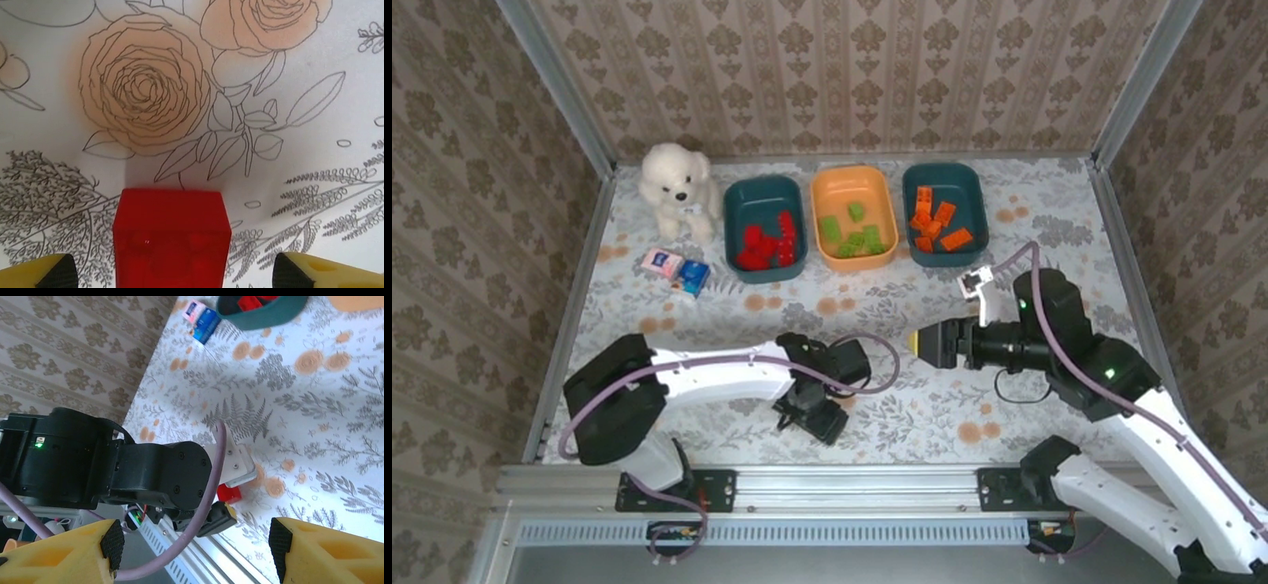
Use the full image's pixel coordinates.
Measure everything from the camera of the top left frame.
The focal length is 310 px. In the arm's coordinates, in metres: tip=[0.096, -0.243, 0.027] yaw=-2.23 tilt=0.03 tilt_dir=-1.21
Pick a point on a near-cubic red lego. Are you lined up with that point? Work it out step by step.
Near-cubic red lego: pixel (170, 248)
Spot straight below the gripper: (174, 268)
Gap right in the picture ~ -0.001 m
Gap up in the picture ~ 0.012 m
Picture right, in the arm's axes = (cos(yaw), sin(yaw)) = (cos(-2.23), sin(-2.23)) = (-0.612, -0.790)
Picture up, in the arm's axes = (-sin(yaw), cos(yaw)) = (0.790, -0.612)
Move = gap right * picture right + gap up * picture up = -0.001 * (-0.612, -0.790) + 0.012 * (0.790, -0.612) = (0.010, -0.007) m
New position = tip + move = (0.096, -0.243) + (0.010, -0.007) = (0.106, -0.250) m
Distance to move = sqrt(0.010**2 + (-0.007)**2) = 0.012 m
Lined up (within 0.02 m)? 0.012 < 0.02, so yes
